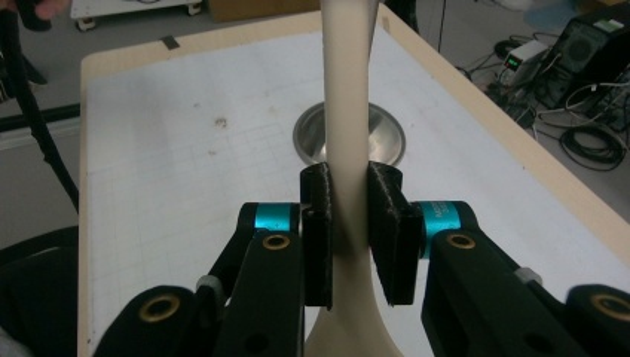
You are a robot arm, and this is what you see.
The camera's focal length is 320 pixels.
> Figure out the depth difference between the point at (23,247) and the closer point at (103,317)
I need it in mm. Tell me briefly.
by 328 mm
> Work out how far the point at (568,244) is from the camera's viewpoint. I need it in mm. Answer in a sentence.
It's 342 mm away.
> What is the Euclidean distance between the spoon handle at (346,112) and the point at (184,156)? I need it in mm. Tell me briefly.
Somewhere around 355 mm.
